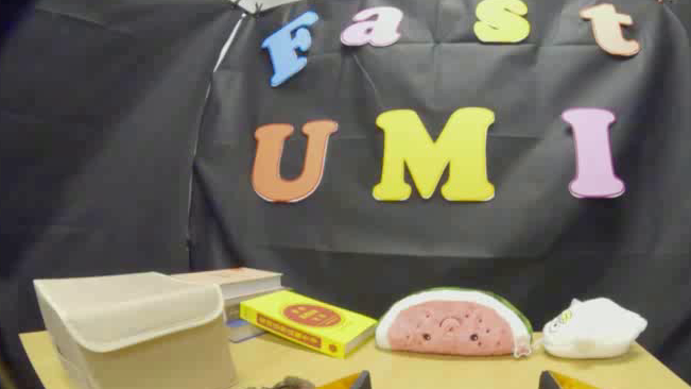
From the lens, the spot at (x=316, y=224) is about 105.2 centimeters away.
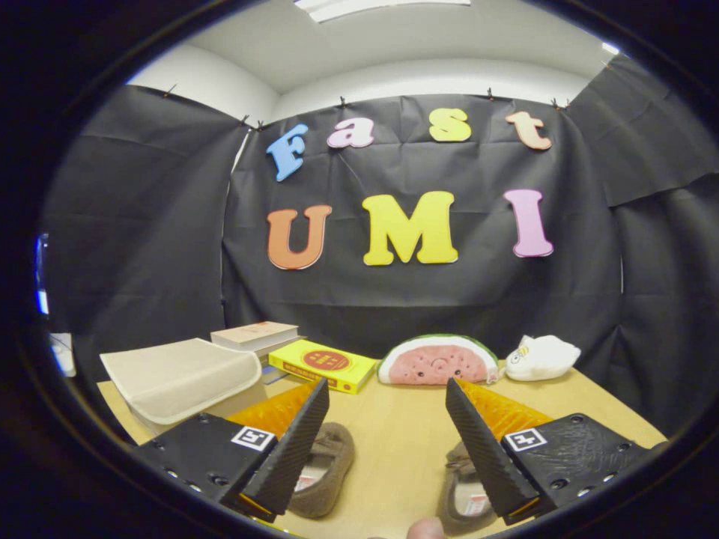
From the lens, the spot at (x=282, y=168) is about 110.5 centimeters away.
